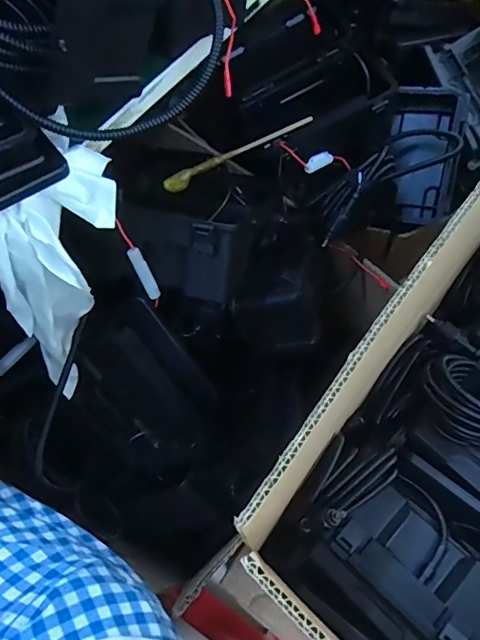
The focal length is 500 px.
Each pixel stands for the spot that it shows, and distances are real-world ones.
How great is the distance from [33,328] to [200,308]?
188 mm

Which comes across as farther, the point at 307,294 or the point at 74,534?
the point at 307,294

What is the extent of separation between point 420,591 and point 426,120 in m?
0.564

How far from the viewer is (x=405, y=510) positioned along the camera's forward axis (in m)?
0.493

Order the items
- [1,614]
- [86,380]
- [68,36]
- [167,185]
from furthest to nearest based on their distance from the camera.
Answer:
[167,185] → [86,380] → [1,614] → [68,36]

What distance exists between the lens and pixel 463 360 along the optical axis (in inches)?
20.57

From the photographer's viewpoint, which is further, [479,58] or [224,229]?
[479,58]

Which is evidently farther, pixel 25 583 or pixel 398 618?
pixel 398 618

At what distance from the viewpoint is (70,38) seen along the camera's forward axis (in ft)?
0.968

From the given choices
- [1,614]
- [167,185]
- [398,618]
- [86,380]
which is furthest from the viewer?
[167,185]

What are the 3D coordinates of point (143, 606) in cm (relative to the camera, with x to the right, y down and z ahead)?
(-7.8, 23.1, 40.4)

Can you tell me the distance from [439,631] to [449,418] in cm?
18.7

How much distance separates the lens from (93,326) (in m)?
0.524

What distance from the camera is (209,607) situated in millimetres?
837

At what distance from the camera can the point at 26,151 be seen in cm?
33.9

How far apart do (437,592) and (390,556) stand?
0.159ft

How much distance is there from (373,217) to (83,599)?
539mm

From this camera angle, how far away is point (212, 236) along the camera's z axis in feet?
1.483

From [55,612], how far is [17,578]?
5.7cm

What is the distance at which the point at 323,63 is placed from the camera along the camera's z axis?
608 mm

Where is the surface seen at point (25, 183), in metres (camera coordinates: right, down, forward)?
(-0.149, -0.095, 0.350)

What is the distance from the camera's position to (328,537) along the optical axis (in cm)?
48.0

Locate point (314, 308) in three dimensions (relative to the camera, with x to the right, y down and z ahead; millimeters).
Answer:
(85, -13, 568)
